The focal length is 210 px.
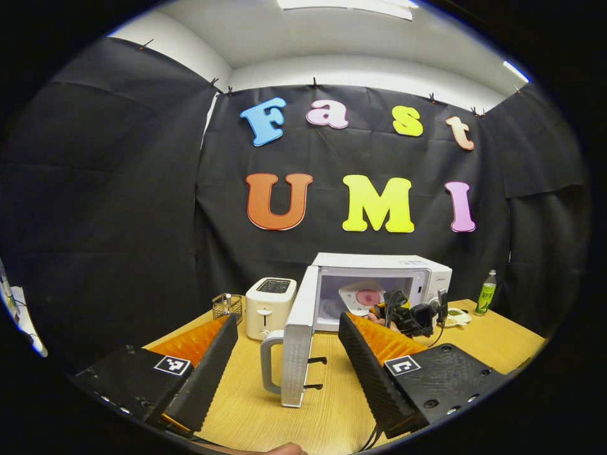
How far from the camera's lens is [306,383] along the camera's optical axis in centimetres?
29.9

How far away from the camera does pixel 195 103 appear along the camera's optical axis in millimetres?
841

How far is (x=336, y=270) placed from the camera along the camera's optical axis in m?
0.517

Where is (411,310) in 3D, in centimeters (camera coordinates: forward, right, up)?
(35.8, 23.5, -20.1)

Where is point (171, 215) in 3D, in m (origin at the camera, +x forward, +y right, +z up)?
(0.801, -0.618, 0.065)

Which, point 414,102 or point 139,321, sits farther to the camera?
point 414,102

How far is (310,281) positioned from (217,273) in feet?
2.361

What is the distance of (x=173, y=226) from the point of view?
814 millimetres

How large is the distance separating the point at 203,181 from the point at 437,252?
1.259 metres

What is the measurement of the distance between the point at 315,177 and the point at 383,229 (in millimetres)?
417

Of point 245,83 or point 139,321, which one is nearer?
point 139,321

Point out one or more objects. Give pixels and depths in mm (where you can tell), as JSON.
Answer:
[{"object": "white toaster", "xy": [269, 306], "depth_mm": 454}, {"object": "white microwave", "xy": [385, 261]}, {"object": "wire basket", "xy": [227, 306]}, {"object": "small dish", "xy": [454, 316], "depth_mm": 531}, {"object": "plate", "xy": [362, 297], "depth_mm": 510}, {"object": "green bottle", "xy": [485, 291]}]

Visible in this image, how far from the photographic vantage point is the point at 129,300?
561 millimetres

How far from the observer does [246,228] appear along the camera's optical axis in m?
0.923

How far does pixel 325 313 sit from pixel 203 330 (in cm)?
54.8

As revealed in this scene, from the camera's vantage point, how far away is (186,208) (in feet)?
2.906

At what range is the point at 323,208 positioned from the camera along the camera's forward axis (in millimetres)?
916

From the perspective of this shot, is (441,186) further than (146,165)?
Yes
